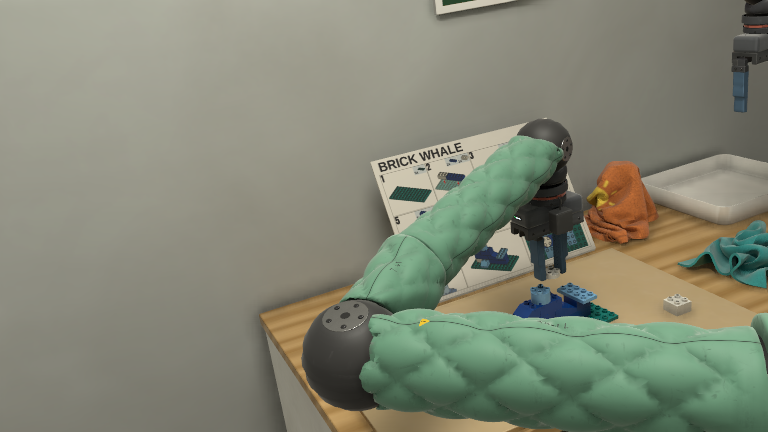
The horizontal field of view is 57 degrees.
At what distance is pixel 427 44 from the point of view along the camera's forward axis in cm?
144.2

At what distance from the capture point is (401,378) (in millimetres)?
702

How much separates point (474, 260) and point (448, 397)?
0.749 m

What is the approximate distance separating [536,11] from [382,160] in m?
0.480

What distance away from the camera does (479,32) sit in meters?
1.484

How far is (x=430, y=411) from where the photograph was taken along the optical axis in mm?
720

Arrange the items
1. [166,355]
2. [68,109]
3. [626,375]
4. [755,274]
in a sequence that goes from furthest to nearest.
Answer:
1. [166,355]
2. [755,274]
3. [68,109]
4. [626,375]

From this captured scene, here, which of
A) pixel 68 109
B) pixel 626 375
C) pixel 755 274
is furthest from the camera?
pixel 755 274

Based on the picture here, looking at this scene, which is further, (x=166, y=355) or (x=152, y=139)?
(x=166, y=355)

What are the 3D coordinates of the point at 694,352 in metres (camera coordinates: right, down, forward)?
(0.268, 0.118, 0.615)

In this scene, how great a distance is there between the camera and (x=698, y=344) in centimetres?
61.7

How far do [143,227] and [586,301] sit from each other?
2.611 feet

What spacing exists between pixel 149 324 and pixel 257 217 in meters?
0.287

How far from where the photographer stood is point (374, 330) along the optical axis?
2.371ft

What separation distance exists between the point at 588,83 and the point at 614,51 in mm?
97

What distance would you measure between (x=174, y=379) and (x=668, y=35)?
4.449ft

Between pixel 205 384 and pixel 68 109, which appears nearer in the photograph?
pixel 68 109

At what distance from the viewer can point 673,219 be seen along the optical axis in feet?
5.270

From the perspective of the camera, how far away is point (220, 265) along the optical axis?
138.5cm

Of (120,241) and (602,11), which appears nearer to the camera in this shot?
(120,241)

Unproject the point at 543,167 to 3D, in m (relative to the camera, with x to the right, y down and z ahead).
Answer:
(0.229, -0.070, 1.024)

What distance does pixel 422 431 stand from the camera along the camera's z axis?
3.304 feet

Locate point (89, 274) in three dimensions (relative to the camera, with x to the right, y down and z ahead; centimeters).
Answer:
(-53.1, 10.6, 128.6)
